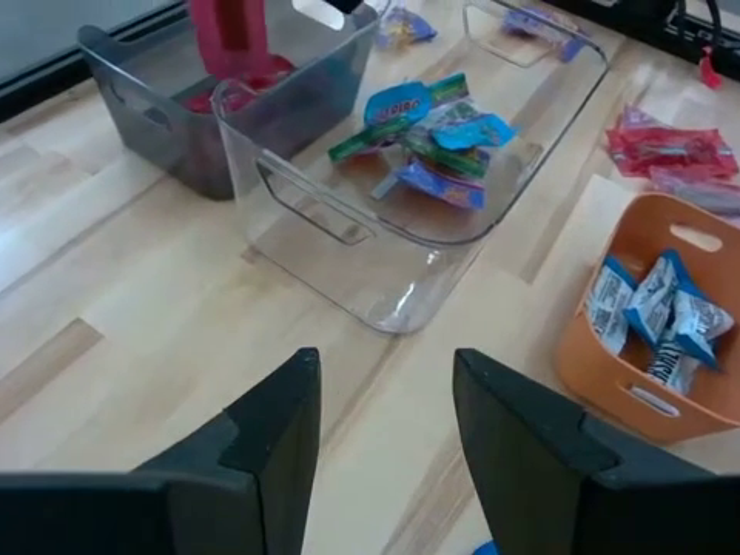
Query: What's the distance to the surface at (x=313, y=520) from the camera position in cm? Leave out the unit.
Result: 24.9
Query: What's the distance to the surface at (x=432, y=67) from the camera position in cm? Leave out the unit.
Result: 50.9
Query: What's the distance to the surface at (x=339, y=187) from the camera position in cm? Leave out the unit.
Result: 38.8
Query: What's the distance to the surface at (x=290, y=30) from the camera position in cm? Leave out the unit.
Result: 44.9
Query: What's the distance to the surface at (x=622, y=327) from the camera position in cm? Leave out the unit.
Result: 33.2
Query: What's the distance to the surface at (x=537, y=472) from the camera position in cm? Leave out the unit.
Result: 7.1
Query: 91 centimetres: is the surface at (x=359, y=60) farther than that from the camera?
Result: No.
Query: For the log: distance between the surface at (x=290, y=30) and the surface at (x=359, y=60) in cm? Leave out the unit.
Result: 9.7
